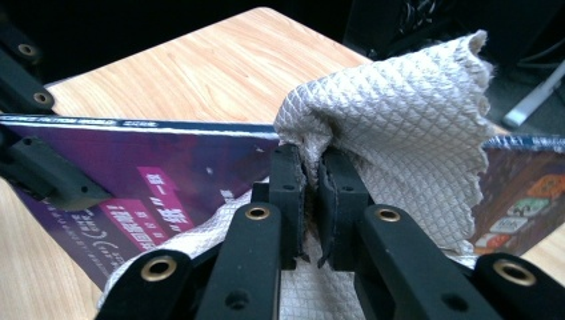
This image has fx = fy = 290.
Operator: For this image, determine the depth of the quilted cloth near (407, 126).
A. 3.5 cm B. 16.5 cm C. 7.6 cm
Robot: C.
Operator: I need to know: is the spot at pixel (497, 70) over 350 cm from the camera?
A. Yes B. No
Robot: B.
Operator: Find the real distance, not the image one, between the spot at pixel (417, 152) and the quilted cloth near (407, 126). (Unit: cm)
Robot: 1.2 cm
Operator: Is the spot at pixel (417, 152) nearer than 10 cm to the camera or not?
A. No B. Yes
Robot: B.
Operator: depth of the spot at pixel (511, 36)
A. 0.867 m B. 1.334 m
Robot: B.
